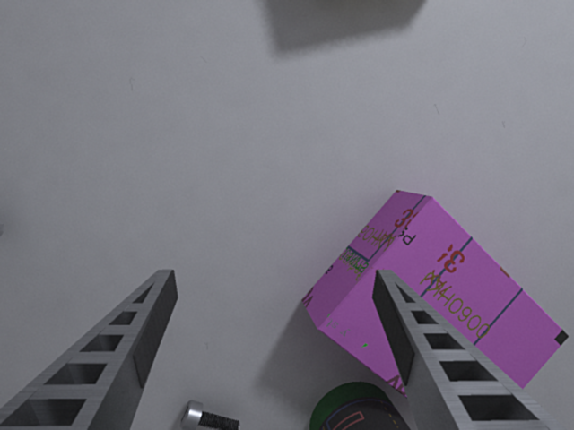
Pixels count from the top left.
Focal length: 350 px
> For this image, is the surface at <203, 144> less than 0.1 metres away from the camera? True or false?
False.
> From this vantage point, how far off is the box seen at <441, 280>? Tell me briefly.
The camera is 0.182 metres from the box seen at <441, 280>.
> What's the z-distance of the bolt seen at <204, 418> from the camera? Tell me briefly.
It's about 0.200 metres away.
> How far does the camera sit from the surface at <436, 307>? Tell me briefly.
Roughly 0.184 metres from the viewpoint.
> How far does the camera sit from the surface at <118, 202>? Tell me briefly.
Estimated at 0.183 metres.
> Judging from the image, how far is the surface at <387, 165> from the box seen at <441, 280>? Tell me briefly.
It's about 0.071 metres.
